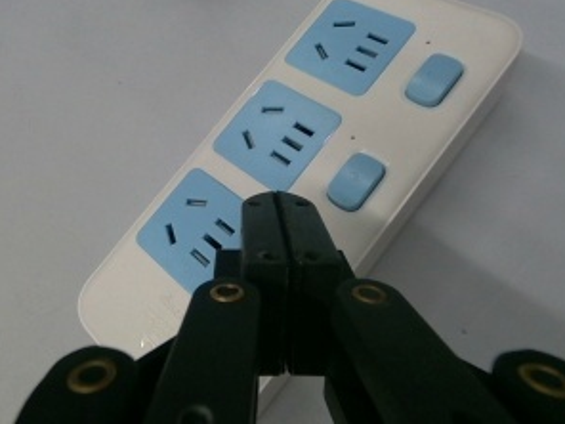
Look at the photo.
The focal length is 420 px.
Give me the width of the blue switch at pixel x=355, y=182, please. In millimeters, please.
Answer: around 12 mm
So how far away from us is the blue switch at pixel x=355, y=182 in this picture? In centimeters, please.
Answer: around 12.6 cm
